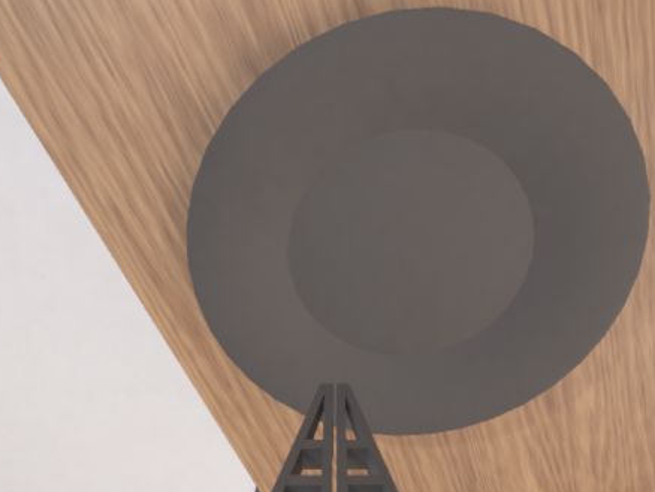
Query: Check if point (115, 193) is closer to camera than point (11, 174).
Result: yes
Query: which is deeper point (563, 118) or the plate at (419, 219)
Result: the plate at (419, 219)
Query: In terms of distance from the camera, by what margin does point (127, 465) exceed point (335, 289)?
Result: 120.8 cm
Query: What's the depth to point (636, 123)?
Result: 20.4 cm
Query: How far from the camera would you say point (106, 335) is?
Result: 124.6 cm
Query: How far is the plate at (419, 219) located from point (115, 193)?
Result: 15.8 cm
